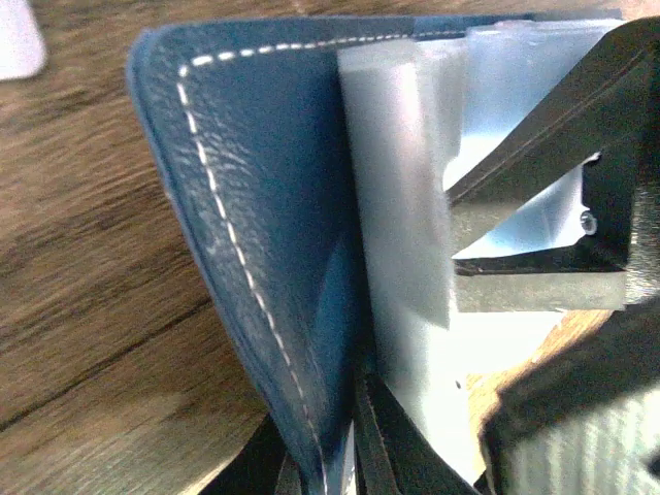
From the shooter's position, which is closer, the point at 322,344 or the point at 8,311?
the point at 8,311

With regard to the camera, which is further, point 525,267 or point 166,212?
point 525,267

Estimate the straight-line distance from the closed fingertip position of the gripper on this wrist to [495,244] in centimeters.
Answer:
6.0

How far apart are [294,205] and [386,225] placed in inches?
0.77

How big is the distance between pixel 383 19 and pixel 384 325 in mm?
63

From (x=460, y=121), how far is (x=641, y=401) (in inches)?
2.97

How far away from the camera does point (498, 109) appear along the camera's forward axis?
0.099 m

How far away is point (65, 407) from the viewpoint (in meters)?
0.063

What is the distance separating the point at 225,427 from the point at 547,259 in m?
0.085

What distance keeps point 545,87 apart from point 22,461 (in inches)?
5.06

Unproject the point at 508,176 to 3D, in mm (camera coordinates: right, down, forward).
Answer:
(34, -15, 79)

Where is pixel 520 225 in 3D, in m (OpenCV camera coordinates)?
(0.053, -0.007, 0.114)

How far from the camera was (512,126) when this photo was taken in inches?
3.96

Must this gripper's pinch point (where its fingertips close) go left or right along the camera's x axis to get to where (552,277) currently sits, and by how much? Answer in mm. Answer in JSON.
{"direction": "right", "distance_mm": 51}

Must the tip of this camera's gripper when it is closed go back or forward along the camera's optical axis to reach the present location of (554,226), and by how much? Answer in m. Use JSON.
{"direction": "forward", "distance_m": 0.021}

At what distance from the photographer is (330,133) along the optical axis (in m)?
0.077

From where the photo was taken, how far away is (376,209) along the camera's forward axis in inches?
3.17

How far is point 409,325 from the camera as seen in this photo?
9.0cm

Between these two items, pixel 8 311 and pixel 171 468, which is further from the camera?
pixel 171 468

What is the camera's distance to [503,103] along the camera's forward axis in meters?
0.099

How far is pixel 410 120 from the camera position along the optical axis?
0.068 meters

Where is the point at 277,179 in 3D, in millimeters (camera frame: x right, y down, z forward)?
(-10, -12, 69)

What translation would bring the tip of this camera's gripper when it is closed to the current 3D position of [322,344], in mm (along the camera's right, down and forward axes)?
(-3, -15, -9)

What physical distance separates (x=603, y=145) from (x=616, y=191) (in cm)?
1.6

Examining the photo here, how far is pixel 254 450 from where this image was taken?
61mm
